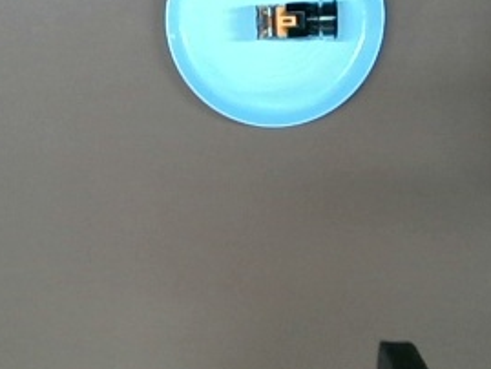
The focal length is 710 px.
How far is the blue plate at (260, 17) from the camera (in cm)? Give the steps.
True size: about 18.6 cm
Edges: (167, 17), (384, 17)
Size in pixels = 384 - 167 = 217 px
Distance = focal length * true size / size in pixels = 710 * 18.6 / 217 = 60.9 cm
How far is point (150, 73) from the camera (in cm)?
63.4
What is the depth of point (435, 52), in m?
0.622
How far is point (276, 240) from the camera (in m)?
0.654
